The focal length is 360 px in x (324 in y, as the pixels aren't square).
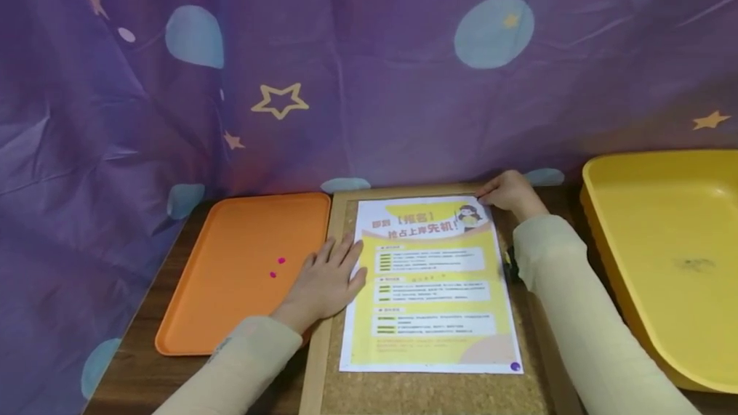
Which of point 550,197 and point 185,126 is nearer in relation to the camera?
point 185,126

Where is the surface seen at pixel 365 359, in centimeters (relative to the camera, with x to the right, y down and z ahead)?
(-0.4, 20.1, 41.3)

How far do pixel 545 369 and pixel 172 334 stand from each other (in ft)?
1.565

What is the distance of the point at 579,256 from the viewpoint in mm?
346

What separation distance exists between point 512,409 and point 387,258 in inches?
9.98

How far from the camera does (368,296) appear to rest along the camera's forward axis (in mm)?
474

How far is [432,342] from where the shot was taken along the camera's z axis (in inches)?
16.43

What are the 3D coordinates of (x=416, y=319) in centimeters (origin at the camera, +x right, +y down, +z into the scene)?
(6.0, 15.8, 43.9)

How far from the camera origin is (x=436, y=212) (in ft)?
1.834

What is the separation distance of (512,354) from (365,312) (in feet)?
0.609

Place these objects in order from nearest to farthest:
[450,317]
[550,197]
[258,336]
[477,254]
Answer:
1. [258,336]
2. [450,317]
3. [477,254]
4. [550,197]

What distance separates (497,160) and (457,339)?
285 mm

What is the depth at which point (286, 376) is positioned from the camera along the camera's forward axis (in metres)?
0.421

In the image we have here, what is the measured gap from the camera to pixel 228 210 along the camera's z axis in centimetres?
62.9

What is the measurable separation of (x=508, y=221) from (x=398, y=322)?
9.16 inches

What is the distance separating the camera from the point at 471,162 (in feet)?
1.724

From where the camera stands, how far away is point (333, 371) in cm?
41.2

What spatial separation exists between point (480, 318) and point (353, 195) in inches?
11.84

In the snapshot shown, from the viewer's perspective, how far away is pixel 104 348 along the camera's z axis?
1.551ft

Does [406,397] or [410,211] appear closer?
[406,397]

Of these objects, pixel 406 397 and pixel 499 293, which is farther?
pixel 499 293

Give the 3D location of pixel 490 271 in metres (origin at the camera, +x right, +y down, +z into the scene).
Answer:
(0.164, 0.096, 0.472)

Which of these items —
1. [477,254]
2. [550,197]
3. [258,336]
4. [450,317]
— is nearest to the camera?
[258,336]
